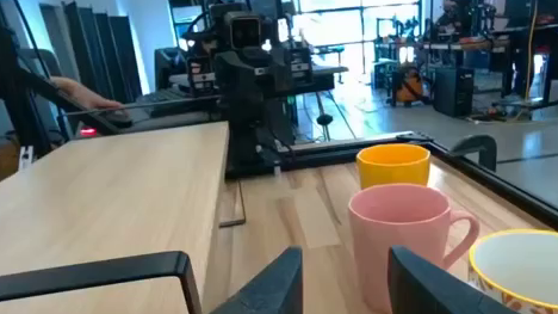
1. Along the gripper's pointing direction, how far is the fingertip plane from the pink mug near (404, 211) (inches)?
Close to 10.1in.
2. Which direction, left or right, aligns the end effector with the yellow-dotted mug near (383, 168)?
right
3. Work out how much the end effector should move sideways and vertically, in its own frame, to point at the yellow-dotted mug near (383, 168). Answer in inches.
It's 2.9in right and 2.8in down.
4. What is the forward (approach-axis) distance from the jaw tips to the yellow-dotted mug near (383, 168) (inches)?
The yellow-dotted mug near (383, 168) is 13.0in ahead.
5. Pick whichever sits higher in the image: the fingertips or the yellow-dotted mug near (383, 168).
The yellow-dotted mug near (383, 168) is higher in the image.
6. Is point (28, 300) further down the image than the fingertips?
Yes.
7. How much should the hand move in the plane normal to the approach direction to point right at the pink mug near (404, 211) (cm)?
It's 8.3cm right and 9.3cm down.
